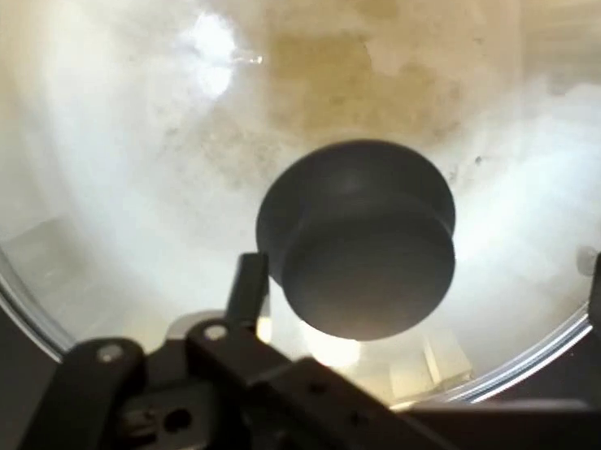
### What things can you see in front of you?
A glass lid, its black knob, and parts of a black gripper.

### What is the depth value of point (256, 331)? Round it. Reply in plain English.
Point (256, 331) appears at a camera distance of 12 centimeters.

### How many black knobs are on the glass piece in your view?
One.

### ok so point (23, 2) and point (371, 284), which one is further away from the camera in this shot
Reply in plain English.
Checking point (23, 2) against point (371, 284), the farther from the camera turns out to be point (23, 2).

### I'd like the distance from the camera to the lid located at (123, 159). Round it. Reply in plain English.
The distance from the camera to the lid located at (123, 159) comes out to 27 centimeters.

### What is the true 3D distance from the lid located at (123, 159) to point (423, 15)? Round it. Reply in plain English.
The actual distance between the lid located at (123, 159) and point (423, 15) is close to 15 centimeters.

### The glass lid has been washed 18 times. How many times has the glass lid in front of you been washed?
The glass lid has been washed 18 times.

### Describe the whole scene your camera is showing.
A clear, round glass lid with a metal rim fills most of the view, with a black knob near its middle. Bright reflections shine on the glass, and a brownish surface shows through near the top. Dark gripper parts are in the foreground along the bottom.

